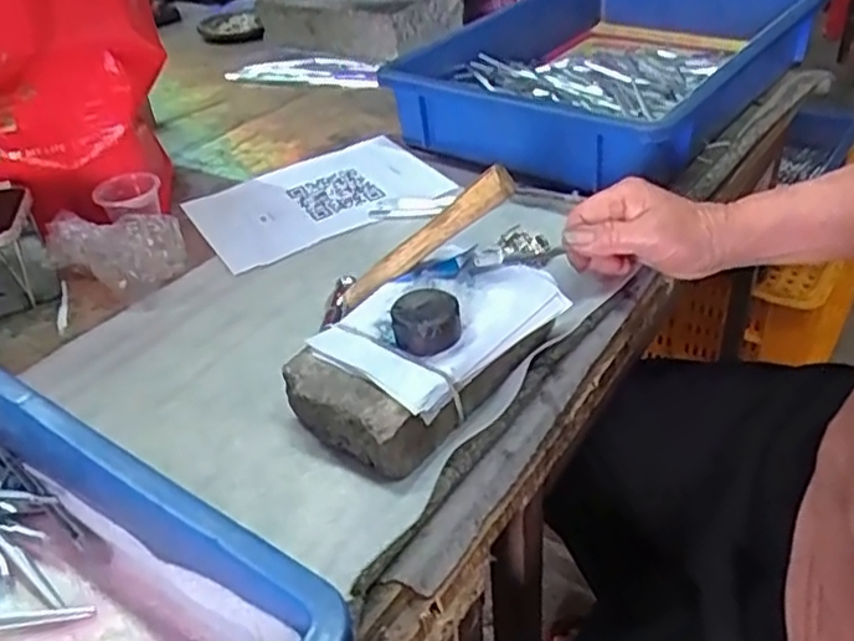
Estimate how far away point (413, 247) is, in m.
0.484
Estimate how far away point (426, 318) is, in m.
0.432
